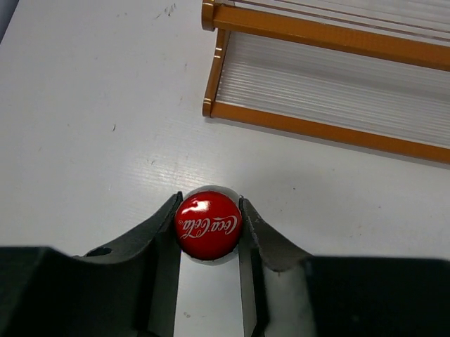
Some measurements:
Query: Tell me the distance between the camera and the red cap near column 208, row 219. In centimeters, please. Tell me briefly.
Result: It's roughly 10.8 centimetres from the lens.
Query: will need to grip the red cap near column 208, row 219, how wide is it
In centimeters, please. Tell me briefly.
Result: About 2.7 centimetres.
